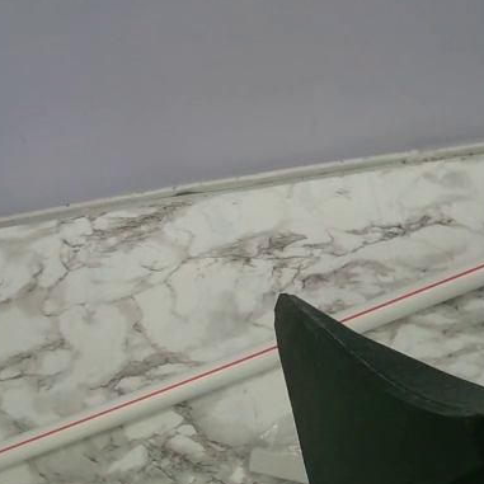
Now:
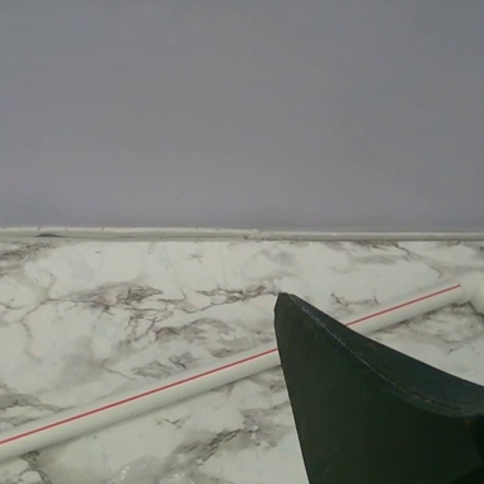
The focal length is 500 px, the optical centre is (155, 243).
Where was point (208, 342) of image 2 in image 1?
[363, 286]
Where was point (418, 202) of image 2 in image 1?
out of view
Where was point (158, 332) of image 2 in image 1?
[304, 280]
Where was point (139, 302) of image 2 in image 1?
[281, 251]
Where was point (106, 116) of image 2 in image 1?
[210, 61]
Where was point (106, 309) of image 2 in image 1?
[247, 261]
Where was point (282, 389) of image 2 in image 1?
[458, 334]
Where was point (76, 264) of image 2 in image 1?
[213, 219]
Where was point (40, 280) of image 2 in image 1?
[179, 239]
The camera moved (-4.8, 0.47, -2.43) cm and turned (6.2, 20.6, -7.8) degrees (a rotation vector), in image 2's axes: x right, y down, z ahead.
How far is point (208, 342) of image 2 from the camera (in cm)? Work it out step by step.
In image 1: (363, 286)
Lens distortion: small
Without the rotation = (363, 286) rotated by (-6.2, -20.6, 7.8) degrees = (164, 351)
Disparity in x = 164 − 208 = -44 px
Pixels from centre = 164 − 155 = 9 px
Depth = (focal length × move right − pixels from centre × move ahead) ÷ disparity = (500 × (-4.8) − 9 × (-2.43)) ÷ (-44) = (-2400 − (-21.87)) ÷ (-44) = -2378.13 ÷ (-44) = 54.0 cm
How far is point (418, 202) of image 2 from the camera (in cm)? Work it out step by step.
In image 1: out of view, so can't triangulate
Depth by eye ≈ 62.1 cm
